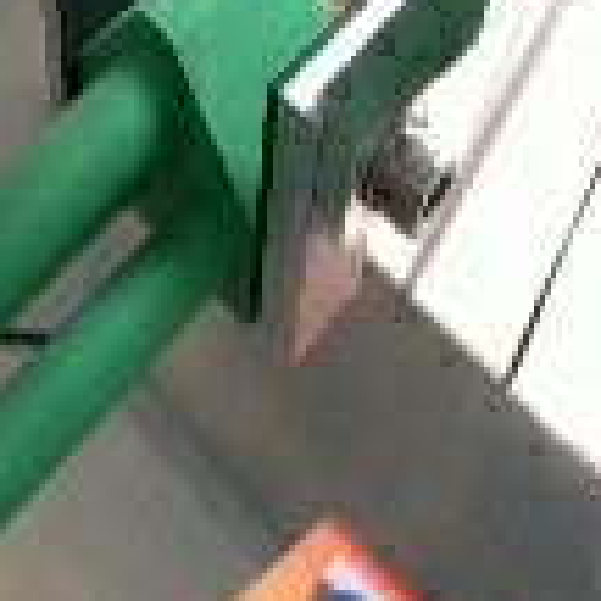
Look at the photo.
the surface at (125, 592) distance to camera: 16.3 inches
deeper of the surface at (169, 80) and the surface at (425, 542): the surface at (425, 542)
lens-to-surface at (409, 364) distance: 22.2 inches
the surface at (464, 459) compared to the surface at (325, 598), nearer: the surface at (325, 598)
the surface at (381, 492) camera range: 21.8 inches
